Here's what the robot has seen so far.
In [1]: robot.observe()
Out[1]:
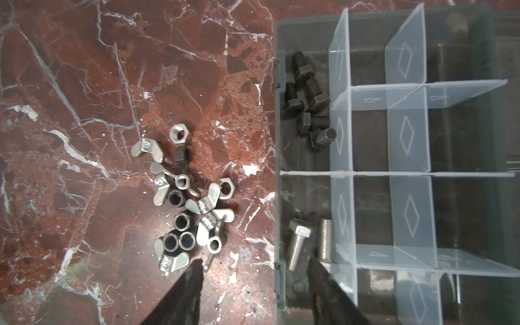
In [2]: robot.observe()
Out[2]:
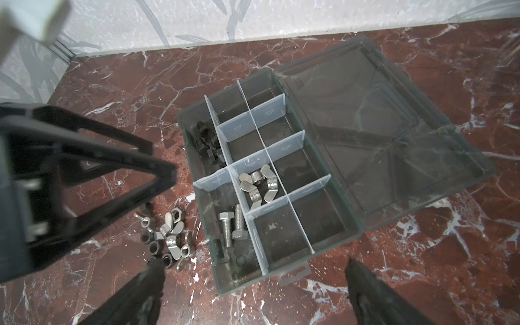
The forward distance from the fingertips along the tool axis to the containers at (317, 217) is 15.3 cm.
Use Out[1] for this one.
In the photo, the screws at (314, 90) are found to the right of the gripper.
